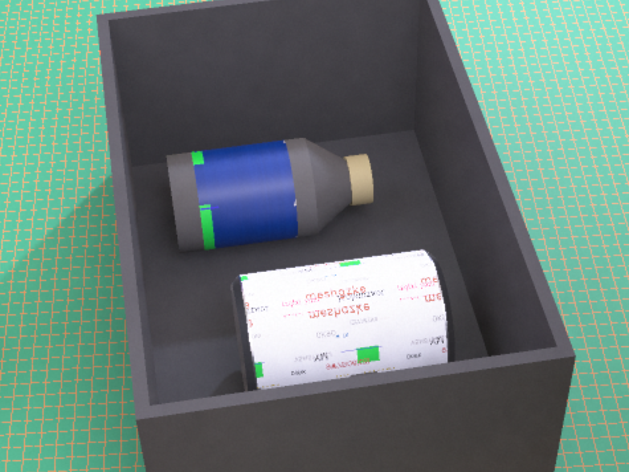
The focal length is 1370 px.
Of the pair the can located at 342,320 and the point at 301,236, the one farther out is the point at 301,236.
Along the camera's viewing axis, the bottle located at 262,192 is 31 inches out.
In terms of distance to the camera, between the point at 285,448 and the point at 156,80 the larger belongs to the point at 156,80.
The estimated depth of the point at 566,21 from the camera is 39 inches.
